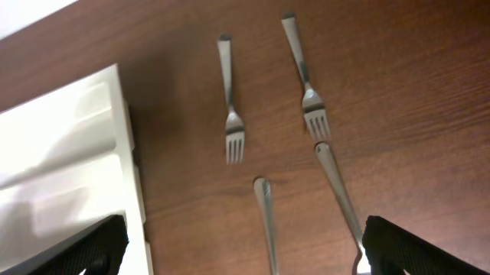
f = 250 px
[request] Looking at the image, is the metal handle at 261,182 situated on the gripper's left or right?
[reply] Right
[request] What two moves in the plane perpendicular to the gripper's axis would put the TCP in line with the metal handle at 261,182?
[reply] 0.021 m right / 0.106 m down
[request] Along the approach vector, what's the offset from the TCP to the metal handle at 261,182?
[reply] 0.180 m
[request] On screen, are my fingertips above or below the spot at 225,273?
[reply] Above
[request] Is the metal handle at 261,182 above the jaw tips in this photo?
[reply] Yes
